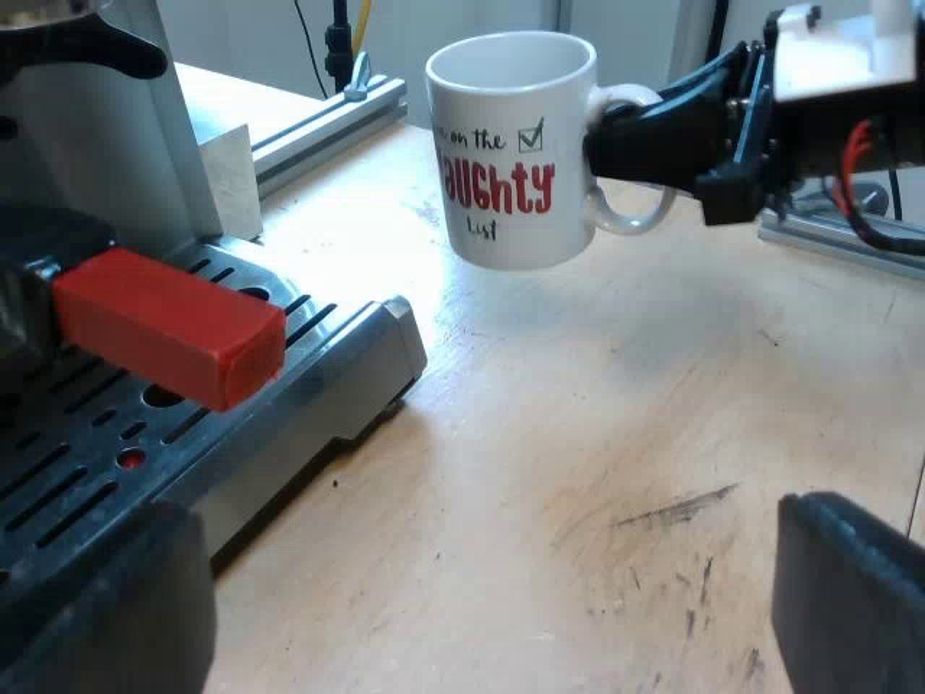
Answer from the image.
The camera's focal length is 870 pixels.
1. What would the coordinates of the white mug be in the camera's reference frame (x right, y down, z forward), in mm?
(18, -118, 383)
2. Express the location of the red-ended handle relative to the camera as a 3D vector in mm, with the axes being x right, y down, z forward.
(-52, -6, 170)
